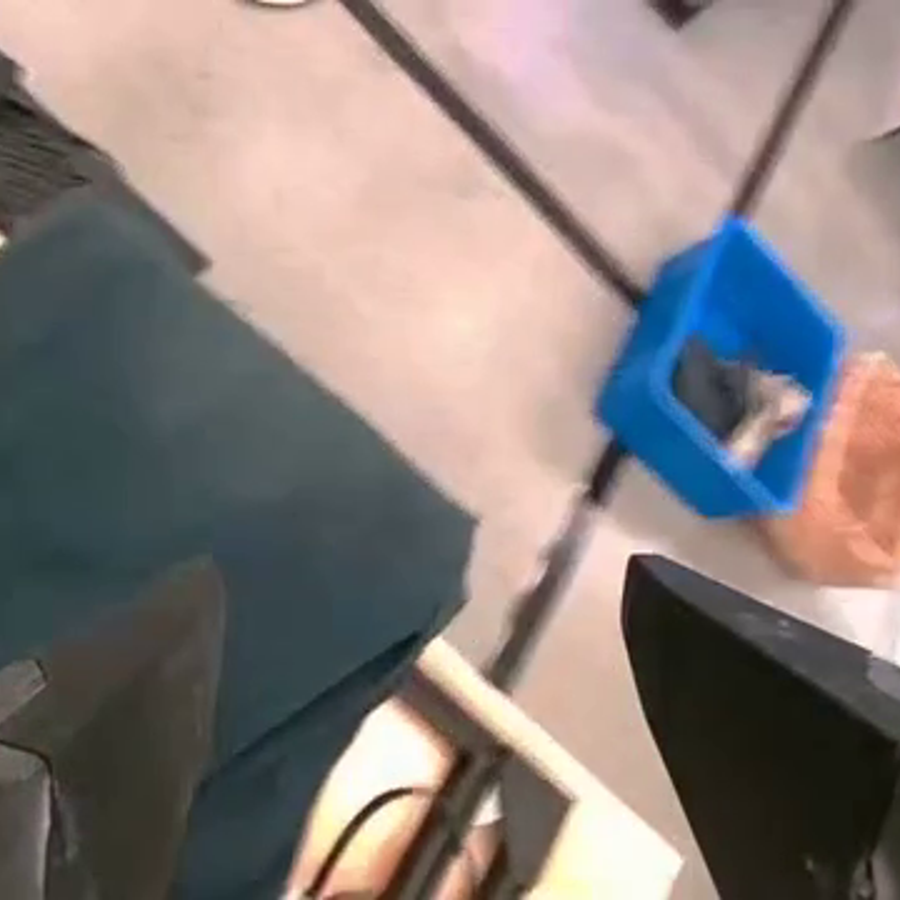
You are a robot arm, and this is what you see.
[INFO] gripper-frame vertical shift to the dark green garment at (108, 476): down 86 millimeters
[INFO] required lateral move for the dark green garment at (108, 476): left
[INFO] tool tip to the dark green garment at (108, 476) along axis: 250 millimeters
